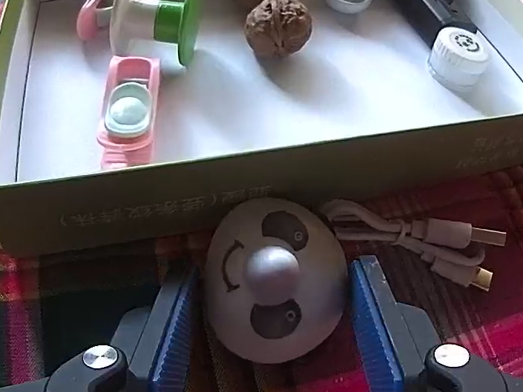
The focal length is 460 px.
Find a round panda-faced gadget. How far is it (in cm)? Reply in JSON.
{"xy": [275, 272], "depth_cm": 10.7}
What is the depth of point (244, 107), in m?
0.175
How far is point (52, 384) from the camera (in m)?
0.067
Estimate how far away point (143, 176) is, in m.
0.108
